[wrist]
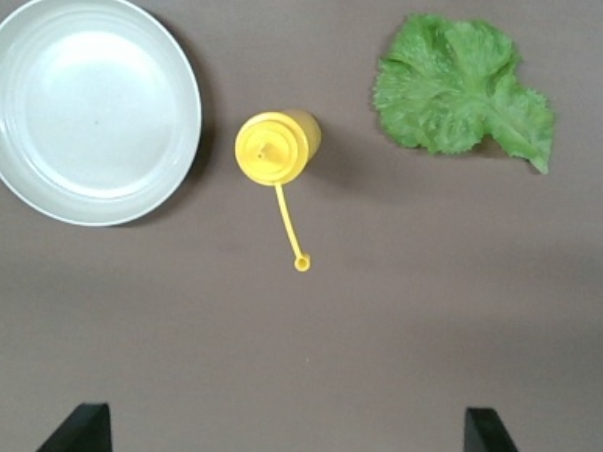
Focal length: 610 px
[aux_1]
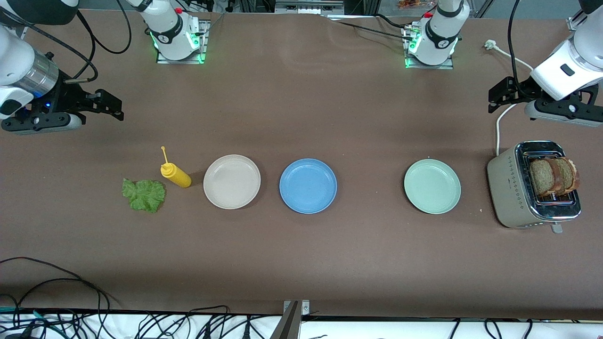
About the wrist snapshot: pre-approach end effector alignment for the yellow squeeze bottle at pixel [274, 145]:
Left: 2 cm, up: 7 cm.
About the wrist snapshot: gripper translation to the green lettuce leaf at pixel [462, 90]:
Right: 12 cm, up: 11 cm, forward: 35 cm.
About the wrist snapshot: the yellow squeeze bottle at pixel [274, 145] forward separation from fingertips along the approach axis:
22 cm.
